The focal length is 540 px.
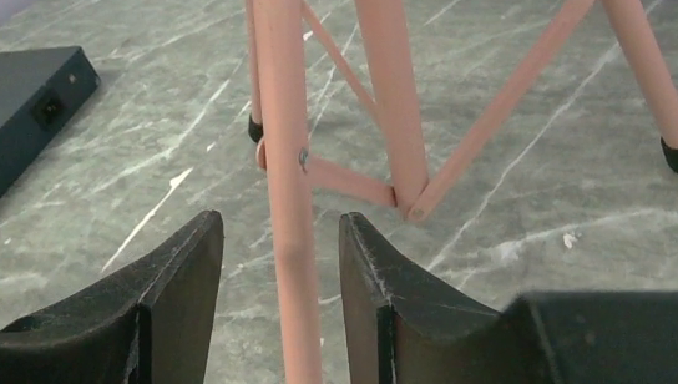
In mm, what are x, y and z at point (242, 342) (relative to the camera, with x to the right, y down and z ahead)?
(-52, 80, 292)

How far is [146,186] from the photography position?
0.398 metres

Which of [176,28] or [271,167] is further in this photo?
[176,28]

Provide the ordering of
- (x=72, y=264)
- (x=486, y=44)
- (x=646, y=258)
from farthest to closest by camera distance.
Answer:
(x=486, y=44) > (x=72, y=264) > (x=646, y=258)

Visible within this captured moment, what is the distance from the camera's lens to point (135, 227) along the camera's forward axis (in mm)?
371

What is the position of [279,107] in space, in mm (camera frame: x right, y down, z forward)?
(-15, -21, 133)

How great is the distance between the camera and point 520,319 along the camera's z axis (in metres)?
0.037

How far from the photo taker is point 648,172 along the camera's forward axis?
314 mm

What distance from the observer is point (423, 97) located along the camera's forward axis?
40.0 cm

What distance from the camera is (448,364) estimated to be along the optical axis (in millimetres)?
47

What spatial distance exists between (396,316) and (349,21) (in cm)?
46.0

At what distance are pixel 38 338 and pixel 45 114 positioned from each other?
46.7cm

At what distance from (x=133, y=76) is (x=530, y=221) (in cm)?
39.7

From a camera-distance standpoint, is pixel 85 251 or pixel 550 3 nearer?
pixel 85 251

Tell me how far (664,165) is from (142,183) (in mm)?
343

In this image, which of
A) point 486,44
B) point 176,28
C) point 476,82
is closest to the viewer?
point 476,82

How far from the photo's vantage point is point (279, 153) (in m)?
0.135

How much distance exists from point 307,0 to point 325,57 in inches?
4.75

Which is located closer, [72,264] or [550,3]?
[72,264]

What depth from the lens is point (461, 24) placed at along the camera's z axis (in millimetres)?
457

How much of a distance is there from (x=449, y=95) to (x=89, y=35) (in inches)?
17.82

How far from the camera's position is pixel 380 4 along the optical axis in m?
0.195

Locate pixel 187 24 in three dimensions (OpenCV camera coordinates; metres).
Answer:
(-0.167, -0.184, 0.574)
